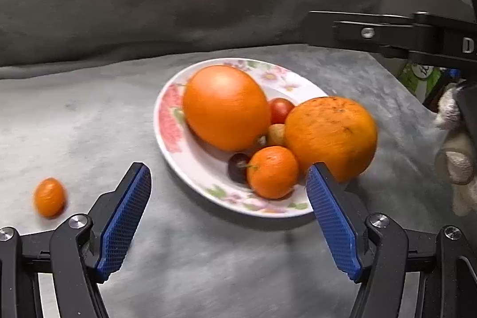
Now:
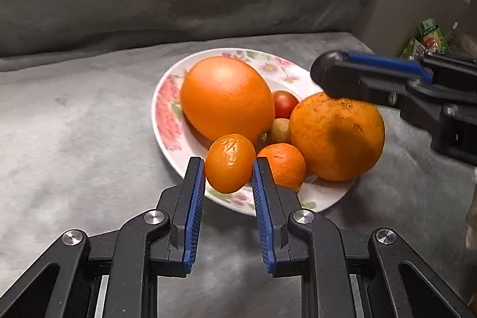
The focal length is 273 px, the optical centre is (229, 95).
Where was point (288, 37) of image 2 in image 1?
[291, 47]
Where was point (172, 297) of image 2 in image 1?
[166, 289]
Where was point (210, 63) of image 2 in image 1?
[209, 71]
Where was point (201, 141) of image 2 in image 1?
[201, 144]
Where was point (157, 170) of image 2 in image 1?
[159, 171]
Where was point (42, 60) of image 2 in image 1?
[54, 68]
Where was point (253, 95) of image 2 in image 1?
[249, 101]
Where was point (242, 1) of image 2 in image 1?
[244, 12]
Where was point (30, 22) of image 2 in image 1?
[42, 33]
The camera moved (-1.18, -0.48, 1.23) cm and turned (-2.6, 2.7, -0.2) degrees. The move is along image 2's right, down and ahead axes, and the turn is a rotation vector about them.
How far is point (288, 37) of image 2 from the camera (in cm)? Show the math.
Same point in image 1: (291, 47)
Lens distortion: small
With the camera's turn undone = (291, 47) rotated by (2.6, -2.7, 0.2) degrees = (278, 35)
Parallax in x = 278 - 288 = -10 px
Pixels from centre = 278 - 229 = 49 px
Depth = (focal length * move right - pixels from centre * move ahead) / parallax = (273 * (-1.18) - 49 * 1.23) / (-10) = (-322.14 - 60.27) / (-10) = -382.41 / (-10) = 38.2 cm
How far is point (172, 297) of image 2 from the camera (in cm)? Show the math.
Same point in image 1: (166, 289)
Lens distortion: too large to triangulate
Depth: about 12.6 cm
